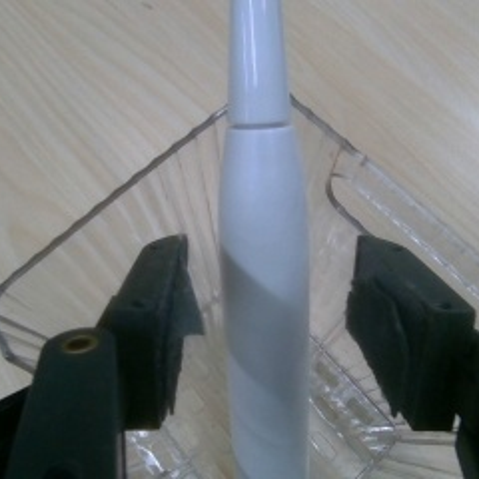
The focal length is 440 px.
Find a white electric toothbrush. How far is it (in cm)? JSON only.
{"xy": [262, 184], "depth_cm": 10.2}
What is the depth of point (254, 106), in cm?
9.2
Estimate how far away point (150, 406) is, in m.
0.07
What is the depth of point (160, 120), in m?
0.26
